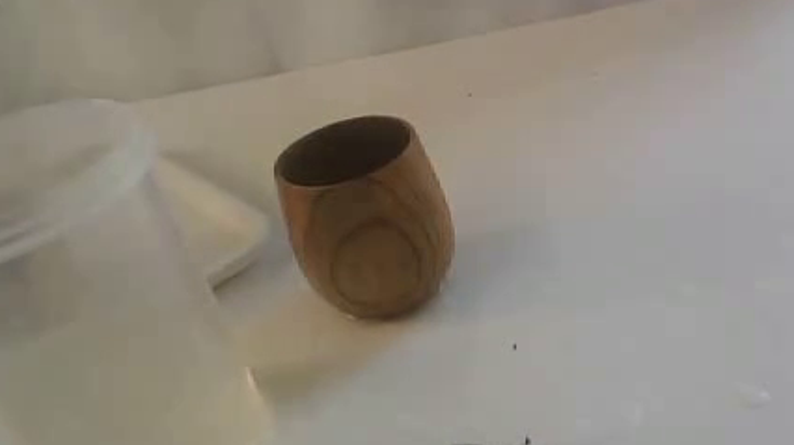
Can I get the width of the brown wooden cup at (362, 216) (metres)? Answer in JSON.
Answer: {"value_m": 0.08}
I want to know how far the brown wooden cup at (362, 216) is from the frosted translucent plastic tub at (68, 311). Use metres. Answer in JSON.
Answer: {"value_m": 0.14}
